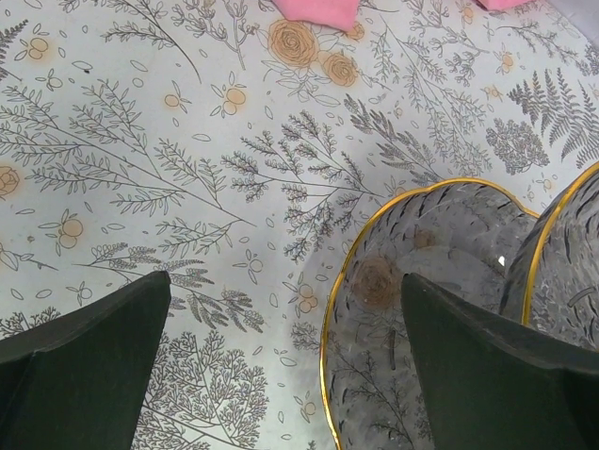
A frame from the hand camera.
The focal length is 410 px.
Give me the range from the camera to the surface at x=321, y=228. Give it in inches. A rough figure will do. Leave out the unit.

11

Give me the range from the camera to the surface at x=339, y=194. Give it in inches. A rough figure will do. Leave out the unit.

11

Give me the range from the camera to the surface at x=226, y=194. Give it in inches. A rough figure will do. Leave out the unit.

10

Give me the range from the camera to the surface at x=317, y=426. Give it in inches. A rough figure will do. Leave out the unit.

10

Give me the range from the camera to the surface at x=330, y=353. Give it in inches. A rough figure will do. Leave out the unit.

10

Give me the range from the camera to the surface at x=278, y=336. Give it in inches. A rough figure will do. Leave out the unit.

10

